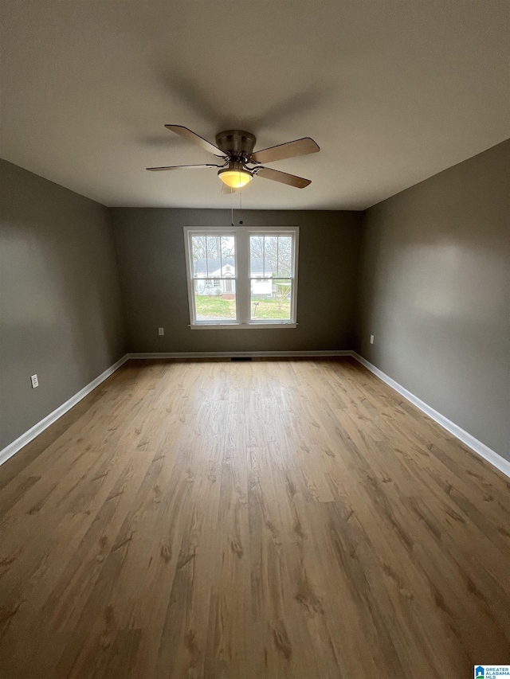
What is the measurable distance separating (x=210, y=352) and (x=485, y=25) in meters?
4.31

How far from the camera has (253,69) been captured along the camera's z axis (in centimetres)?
129

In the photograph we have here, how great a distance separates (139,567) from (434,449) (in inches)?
90.4

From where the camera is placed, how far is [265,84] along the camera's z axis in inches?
55.0

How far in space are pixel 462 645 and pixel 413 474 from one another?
1038mm

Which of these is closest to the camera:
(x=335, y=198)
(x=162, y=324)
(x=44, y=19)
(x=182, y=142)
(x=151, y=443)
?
(x=44, y=19)

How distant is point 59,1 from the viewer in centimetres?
96

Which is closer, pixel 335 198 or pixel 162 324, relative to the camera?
pixel 335 198

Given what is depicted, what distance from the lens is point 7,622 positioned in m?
1.20

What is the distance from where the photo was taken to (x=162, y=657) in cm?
109

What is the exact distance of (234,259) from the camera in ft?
14.8

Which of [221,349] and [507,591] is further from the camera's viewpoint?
[221,349]

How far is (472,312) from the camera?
2369 mm

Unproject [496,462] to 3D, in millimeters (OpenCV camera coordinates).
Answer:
(1839, 936, 2168)

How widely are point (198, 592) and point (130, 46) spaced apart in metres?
2.38

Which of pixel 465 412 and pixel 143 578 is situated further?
pixel 465 412

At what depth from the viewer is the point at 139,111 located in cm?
161

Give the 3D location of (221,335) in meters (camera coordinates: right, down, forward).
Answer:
(-0.57, -0.07, 4.75)

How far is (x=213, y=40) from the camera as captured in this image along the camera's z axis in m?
1.13

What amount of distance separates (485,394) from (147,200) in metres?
4.22

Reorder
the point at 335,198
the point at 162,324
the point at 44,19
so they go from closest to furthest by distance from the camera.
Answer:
the point at 44,19 < the point at 335,198 < the point at 162,324

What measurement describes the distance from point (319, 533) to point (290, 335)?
3.42 meters

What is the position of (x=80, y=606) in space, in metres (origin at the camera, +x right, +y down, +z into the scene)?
(-0.77, 1.19, 1.26)
